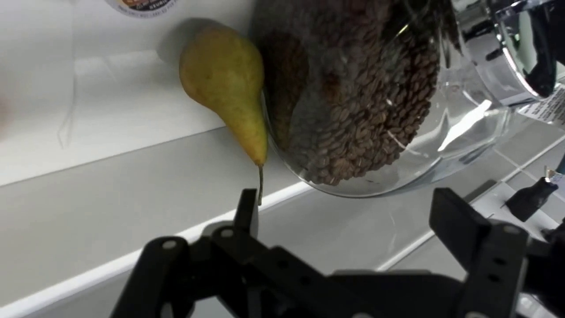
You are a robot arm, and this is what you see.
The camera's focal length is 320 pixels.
Comparing how far point <27, 206> and point <525, 77> are from the camera, the nearer is point <525, 77>.
Point <87, 23> lies at roughly 211 millimetres from the camera.
For point <148, 24> versus point <232, 179>, the deeper object is point <232, 179>.
Looking at point <2, 204> and point <532, 250>, the camera sits closer to point <532, 250>.
